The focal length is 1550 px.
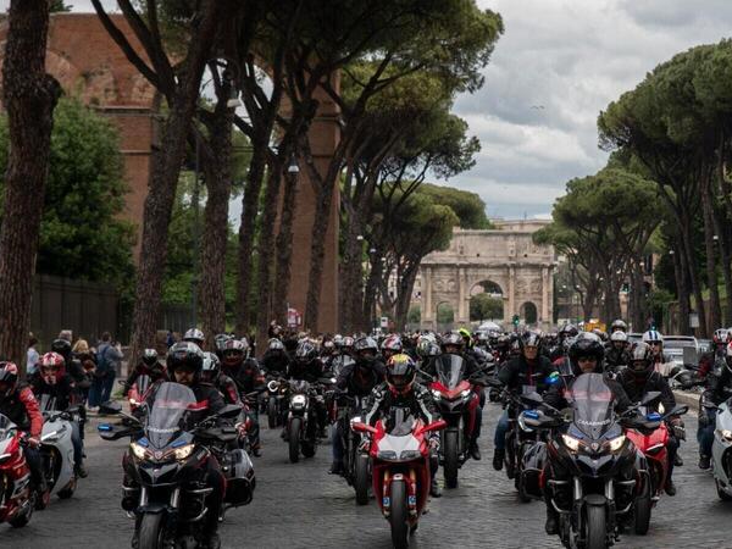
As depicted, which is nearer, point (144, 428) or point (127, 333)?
point (144, 428)

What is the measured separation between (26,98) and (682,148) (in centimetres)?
3573

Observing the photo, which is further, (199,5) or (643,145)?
(643,145)

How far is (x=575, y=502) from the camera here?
27.8 feet

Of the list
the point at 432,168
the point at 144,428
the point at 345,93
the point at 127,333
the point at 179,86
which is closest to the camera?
the point at 144,428

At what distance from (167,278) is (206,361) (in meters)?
53.2

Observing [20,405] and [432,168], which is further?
[432,168]

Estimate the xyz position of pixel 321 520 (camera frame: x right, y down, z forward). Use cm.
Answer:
(-34, 186, 1173)

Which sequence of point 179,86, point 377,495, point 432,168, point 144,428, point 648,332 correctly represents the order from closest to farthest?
point 144,428
point 377,495
point 648,332
point 179,86
point 432,168

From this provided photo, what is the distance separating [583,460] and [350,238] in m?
41.4

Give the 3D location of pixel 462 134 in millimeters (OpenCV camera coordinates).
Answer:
(3815, -5495, 60898)

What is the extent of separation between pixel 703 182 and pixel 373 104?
38.2 ft

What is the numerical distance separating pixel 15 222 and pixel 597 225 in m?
59.9

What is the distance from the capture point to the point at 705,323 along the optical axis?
221ft

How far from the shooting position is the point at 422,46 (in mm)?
40352

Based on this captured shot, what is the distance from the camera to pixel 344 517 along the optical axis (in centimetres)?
1183

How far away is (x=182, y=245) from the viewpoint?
6488 centimetres

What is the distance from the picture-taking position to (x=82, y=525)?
38.0 feet

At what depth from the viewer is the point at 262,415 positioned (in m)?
27.6

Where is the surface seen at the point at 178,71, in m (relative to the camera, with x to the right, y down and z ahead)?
(-3.63, -3.93, 30.11)

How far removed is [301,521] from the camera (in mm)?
11694

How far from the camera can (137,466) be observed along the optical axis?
8256mm

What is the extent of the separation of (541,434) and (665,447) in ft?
3.02
